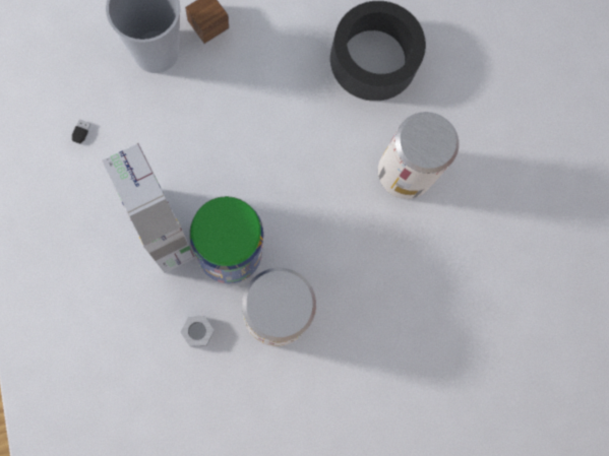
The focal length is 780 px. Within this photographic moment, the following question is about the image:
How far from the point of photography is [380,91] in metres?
0.910

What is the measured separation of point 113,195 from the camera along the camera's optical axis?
35.30 inches

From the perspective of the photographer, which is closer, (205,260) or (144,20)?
(205,260)

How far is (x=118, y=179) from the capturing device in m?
0.719

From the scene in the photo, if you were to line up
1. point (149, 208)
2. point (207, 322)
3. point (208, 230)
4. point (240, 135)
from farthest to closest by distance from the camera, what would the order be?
point (240, 135)
point (207, 322)
point (208, 230)
point (149, 208)

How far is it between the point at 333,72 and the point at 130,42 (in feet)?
0.814

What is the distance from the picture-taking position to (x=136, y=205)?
0.715 meters

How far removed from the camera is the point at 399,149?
2.638 feet

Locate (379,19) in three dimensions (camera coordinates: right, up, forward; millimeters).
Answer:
(89, 247, 929)

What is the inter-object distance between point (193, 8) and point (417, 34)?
262 mm

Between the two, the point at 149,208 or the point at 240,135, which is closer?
the point at 149,208

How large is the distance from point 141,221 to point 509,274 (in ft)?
1.432

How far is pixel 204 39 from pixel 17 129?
0.804ft

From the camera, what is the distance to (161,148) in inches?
35.88

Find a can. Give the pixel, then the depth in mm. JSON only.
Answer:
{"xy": [418, 154], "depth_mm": 802}

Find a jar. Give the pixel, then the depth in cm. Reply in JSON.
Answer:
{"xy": [227, 239], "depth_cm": 76.1}

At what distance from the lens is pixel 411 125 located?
80.8 centimetres

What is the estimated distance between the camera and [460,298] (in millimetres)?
900

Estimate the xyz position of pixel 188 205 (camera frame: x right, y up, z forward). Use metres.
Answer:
(-0.134, 0.026, 0.900)
